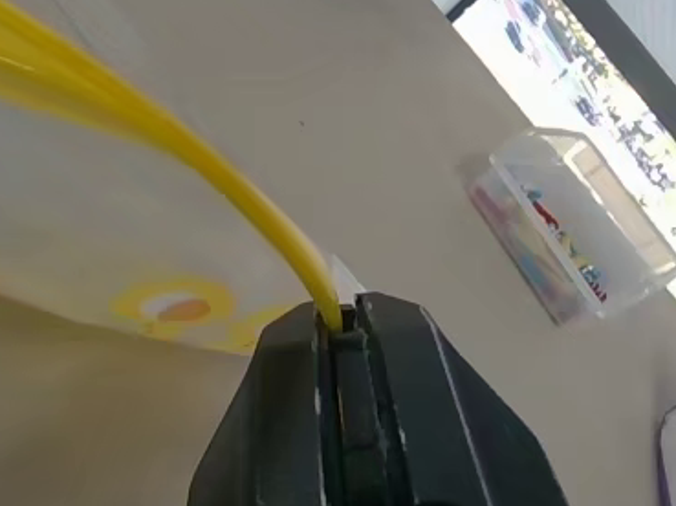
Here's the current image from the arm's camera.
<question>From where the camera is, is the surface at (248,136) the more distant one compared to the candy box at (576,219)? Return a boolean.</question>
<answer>false</answer>
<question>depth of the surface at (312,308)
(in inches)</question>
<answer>I'd say 3.6 inches.</answer>
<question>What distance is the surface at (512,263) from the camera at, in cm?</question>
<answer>36.4 centimetres from the camera.</answer>
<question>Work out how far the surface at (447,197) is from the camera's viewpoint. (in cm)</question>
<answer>Roughly 35.2 centimetres.</answer>
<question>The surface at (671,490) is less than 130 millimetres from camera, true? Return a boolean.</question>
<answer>false</answer>
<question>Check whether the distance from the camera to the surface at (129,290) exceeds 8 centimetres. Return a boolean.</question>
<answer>true</answer>
